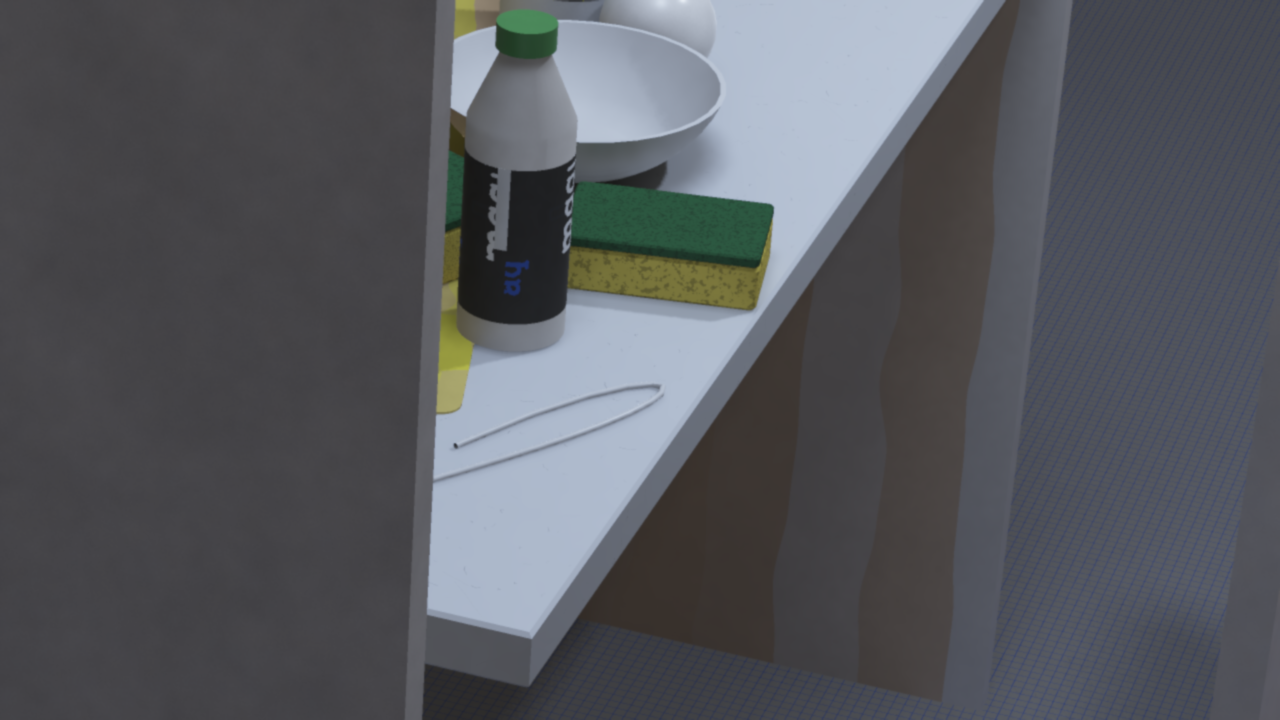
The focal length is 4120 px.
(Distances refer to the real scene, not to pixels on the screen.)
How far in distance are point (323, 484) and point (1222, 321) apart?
206.0 cm

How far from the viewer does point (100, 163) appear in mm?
1550

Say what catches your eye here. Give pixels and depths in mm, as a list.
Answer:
- bottle (517, 193): 1999 mm

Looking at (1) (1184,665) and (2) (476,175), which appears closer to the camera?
(2) (476,175)

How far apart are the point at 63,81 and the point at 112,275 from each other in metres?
0.079

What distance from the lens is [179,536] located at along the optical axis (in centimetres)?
161.3

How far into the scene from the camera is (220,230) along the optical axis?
1.546 meters

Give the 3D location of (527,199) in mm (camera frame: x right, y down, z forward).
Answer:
(-55, -78, 2001)

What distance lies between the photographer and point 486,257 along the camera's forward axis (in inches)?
79.49

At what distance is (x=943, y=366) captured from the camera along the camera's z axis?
2852mm

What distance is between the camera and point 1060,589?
3123 mm

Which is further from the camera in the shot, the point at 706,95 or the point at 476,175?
the point at 706,95

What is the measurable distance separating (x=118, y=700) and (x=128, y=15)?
0.981 ft

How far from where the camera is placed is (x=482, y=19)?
2.406 m

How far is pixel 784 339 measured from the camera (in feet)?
9.461

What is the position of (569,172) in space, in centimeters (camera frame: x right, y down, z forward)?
(-3.4, -9.1, 201.1)

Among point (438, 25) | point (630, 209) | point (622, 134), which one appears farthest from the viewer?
point (622, 134)

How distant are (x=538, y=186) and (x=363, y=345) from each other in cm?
46.2
